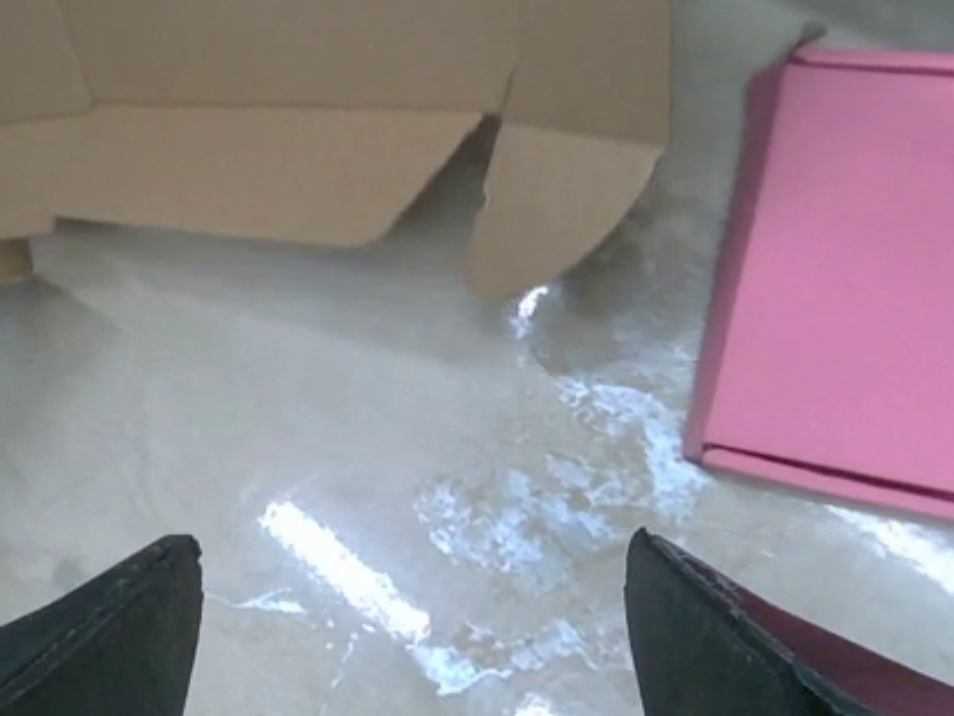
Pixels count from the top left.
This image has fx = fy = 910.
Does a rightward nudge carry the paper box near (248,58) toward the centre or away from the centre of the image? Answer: Toward the centre.
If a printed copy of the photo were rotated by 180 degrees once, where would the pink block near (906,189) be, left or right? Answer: Left.
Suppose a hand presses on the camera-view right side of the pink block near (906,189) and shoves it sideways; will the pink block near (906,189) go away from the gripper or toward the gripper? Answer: Toward the gripper.
